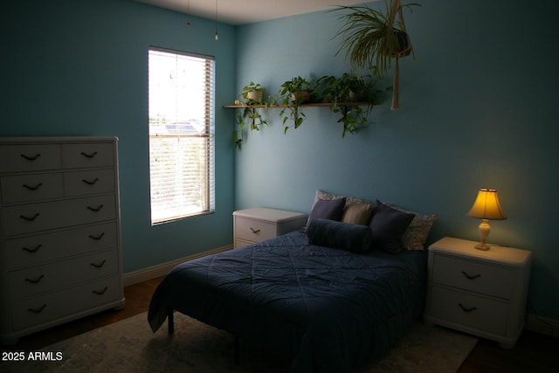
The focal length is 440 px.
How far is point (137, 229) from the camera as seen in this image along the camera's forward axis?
4.11 meters

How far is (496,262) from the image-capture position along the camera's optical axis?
9.82ft

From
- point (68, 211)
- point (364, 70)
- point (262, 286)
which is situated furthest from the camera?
point (364, 70)

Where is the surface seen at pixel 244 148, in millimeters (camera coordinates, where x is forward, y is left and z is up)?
(4918, 385, 420)

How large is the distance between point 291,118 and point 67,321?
268cm

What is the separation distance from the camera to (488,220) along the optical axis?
3391 millimetres

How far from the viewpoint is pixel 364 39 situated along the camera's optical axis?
2459mm

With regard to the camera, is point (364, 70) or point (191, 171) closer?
point (364, 70)

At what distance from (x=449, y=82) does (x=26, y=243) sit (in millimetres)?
3327

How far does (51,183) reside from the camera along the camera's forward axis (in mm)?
3064

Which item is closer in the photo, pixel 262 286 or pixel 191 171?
pixel 262 286

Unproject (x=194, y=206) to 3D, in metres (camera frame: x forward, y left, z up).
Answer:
(4.68, 0.91, -0.21)

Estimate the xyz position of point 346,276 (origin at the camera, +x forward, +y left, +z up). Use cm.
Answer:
(291, -44, -59)

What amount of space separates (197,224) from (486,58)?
3093 millimetres

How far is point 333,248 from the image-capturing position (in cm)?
350

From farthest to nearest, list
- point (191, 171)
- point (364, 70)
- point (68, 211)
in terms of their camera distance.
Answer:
1. point (191, 171)
2. point (364, 70)
3. point (68, 211)

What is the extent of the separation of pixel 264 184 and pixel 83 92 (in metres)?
2.03

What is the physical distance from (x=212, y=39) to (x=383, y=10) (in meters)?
1.80

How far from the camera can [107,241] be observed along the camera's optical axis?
341cm

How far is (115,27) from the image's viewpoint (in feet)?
12.3

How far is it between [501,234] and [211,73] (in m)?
3.15

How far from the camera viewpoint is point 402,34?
96.7 inches
